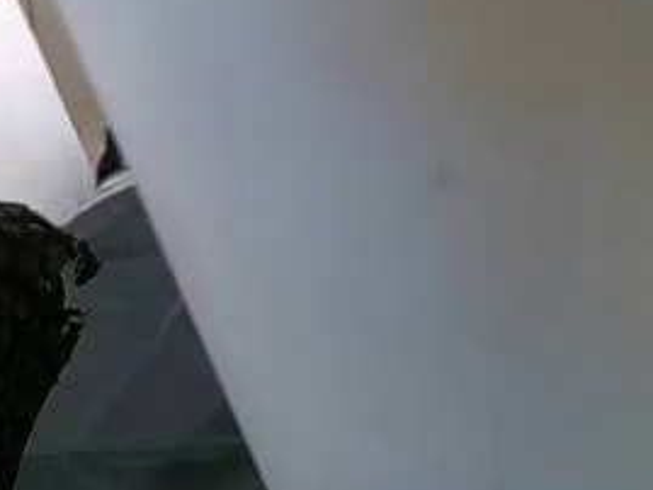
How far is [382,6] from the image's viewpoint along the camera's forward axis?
5.7cm

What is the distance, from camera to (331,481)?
70mm

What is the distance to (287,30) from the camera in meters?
0.06

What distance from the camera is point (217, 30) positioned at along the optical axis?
60mm

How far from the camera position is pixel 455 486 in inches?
2.55

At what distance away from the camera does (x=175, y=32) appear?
0.06 metres

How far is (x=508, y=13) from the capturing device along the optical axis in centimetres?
5.5

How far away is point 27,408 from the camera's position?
0.09 m
